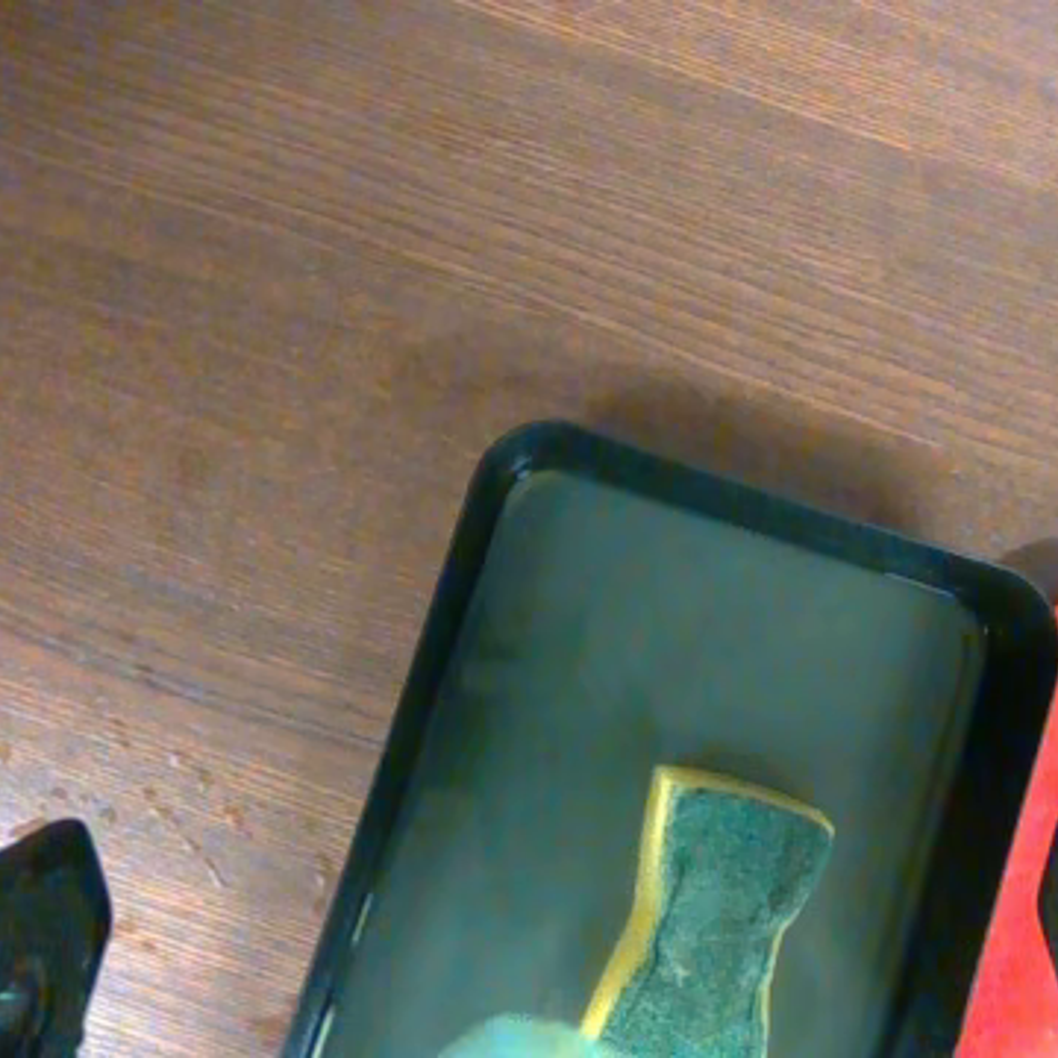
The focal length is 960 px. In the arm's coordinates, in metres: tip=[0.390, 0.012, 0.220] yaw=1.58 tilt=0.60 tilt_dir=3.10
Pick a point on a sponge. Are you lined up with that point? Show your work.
Sponge: pixel (733, 853)
Going straight down, the gripper lands at: (554, 729)
Gap right in the picture ≈ 0.056 m
Gap up in the picture ≈ -0.036 m
Picture right, in the arm's axes = (cos(yaw), sin(yaw)) = (cos(1.58), sin(1.58)) = (-0.009, 1.000)
Picture up, in the arm's axes = (-sin(yaw), cos(yaw)) = (-1.000, -0.009)
Move = gap right × picture right + gap up × picture up = 0.056 × (-0.009, 1.000) + (-0.036) × (-1.000, -0.009) = (0.035, 0.056) m
New position = tip + move = (0.390, 0.012) + (0.035, 0.056) = (0.425, 0.068) m
Length of the move = √(0.035² + 0.056²) = 0.066 m
Lined up (within 0.02 m)? 0.066 ≥ 0.02, so no
